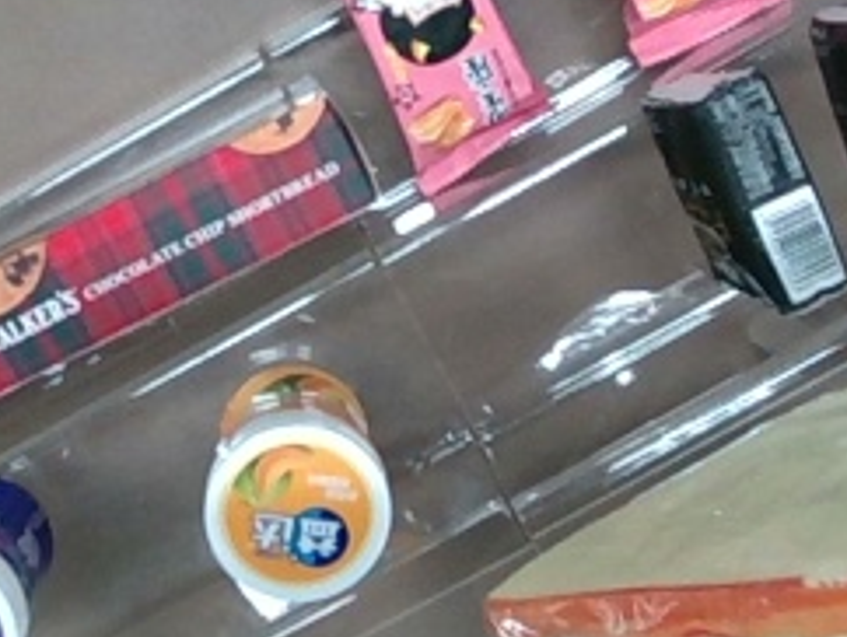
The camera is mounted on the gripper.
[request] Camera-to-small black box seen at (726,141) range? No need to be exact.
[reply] 408 millimeters
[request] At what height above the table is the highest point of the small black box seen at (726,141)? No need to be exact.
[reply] 145 millimeters
